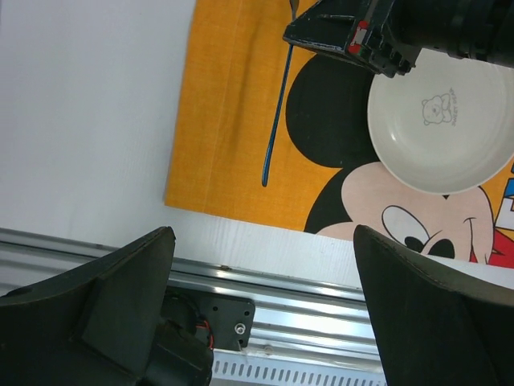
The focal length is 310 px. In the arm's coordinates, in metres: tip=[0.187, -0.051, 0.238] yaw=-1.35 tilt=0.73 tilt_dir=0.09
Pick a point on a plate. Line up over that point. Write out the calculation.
Plate: at (442, 118)
Spot straight below the gripper: (242, 182)
Offset right in the picture ~ 0.239 m
Offset up in the picture ~ 0.074 m
Picture right, in the arm's axes = (cos(yaw), sin(yaw)) = (cos(-1.35), sin(-1.35)) = (0.219, -0.976)
Picture up, in the arm's axes = (-sin(yaw), cos(yaw)) = (0.976, 0.219)
Move = offset right * picture right + offset up * picture up = 0.239 * (0.219, -0.976) + 0.074 * (0.976, 0.219) = (0.125, -0.217) m
New position = tip + move = (0.187, -0.051) + (0.125, -0.217) = (0.312, -0.268) m
Distance to move = sqrt(0.125**2 + (-0.217)**2) = 0.250 m
Lined up before the move (within 0.02 m)? 0.250 >= 0.02, so no
